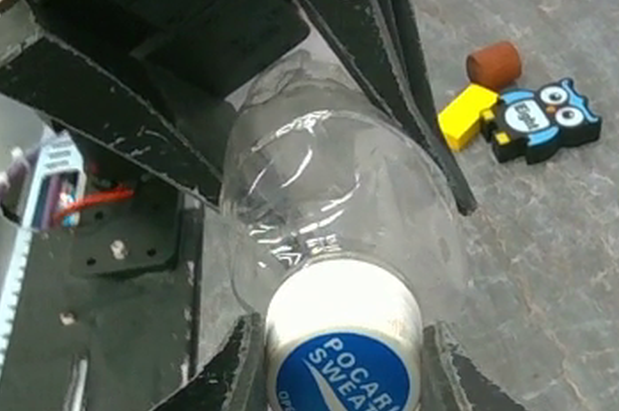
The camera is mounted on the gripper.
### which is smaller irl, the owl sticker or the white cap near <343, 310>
The white cap.

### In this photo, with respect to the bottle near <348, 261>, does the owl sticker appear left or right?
Right.

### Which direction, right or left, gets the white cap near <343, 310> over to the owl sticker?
Right.

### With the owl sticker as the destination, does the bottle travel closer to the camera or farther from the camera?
Farther.

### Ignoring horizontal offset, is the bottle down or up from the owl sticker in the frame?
Down.

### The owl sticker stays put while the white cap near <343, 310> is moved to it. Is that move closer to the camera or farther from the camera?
Farther.

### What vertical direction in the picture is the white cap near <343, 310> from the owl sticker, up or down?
Down.

